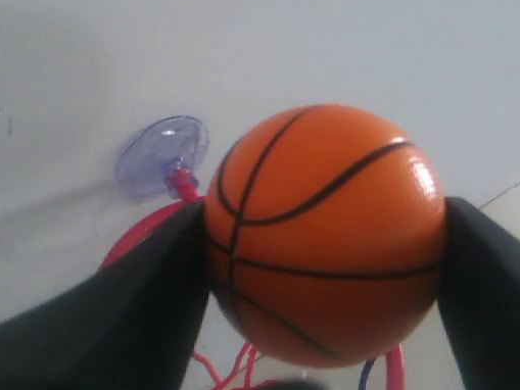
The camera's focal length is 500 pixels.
The z-distance from the camera to the orange ball at x=326, y=205 is 9.8 cm.
For the orange ball at x=326, y=205, the width is 5.0 cm.
